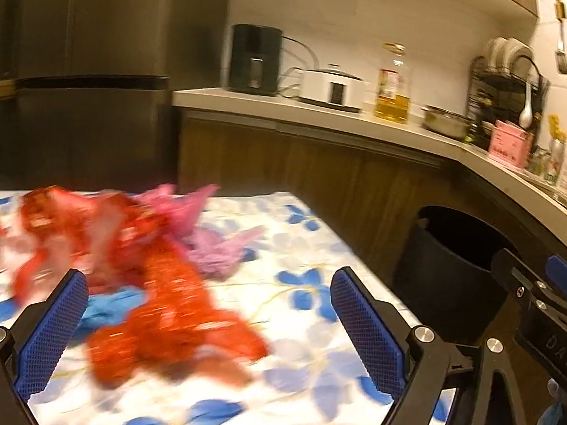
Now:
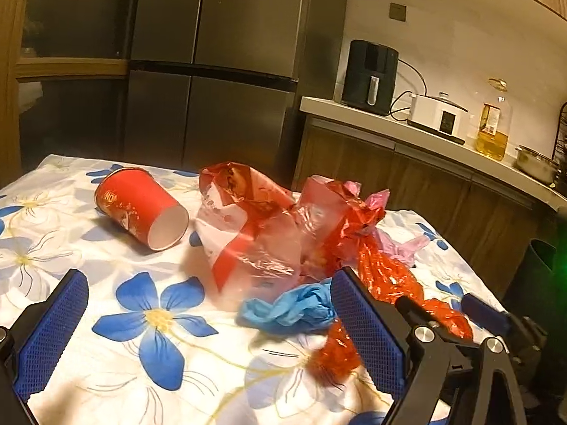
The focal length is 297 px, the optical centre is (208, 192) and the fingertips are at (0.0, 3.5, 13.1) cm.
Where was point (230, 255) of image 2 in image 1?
[26, 275]
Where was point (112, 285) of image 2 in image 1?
out of view
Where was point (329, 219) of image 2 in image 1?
[110, 231]
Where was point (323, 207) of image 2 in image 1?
[106, 219]
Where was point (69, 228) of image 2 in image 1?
out of view
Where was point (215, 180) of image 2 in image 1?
[23, 208]
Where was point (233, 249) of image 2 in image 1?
[28, 270]
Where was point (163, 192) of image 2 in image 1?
out of view
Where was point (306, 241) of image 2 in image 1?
[95, 254]
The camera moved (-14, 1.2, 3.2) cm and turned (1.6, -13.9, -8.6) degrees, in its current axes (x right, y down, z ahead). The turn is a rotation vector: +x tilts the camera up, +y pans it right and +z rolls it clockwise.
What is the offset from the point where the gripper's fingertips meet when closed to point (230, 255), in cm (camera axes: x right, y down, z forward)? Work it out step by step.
Match in image 1: (26, 275)
Lens distortion: too large to triangulate
Depth ≈ 23.0 cm
Right of the camera = (x - centre x) × depth / focal length = (230 - 208) × 23.0 / 297 = 1.7 cm
Down from the camera = (y - centre y) × depth / focal length = (255 - 192) × 23.0 / 297 = 4.9 cm
Offset = (right, down, depth) - fingertips = (1.7, 4.9, 23.0) - (0.0, 3.5, 13.1) = (1.7, 1.4, 9.9) cm
Is that point where the fingertips would close? no
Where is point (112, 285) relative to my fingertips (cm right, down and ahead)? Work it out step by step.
Match in image 1: out of view, so can't triangulate
Depth ≈ 23.1 cm
Right of the camera ≈ -8.0 cm
Down from the camera ≈ 7.8 cm
Offset = (right, down, depth) - fingertips = (-8.0, 7.8, 23.1) - (0.0, 3.5, 13.1) = (-8.0, 4.3, 10.0) cm
Is that point where the fingertips would close? no
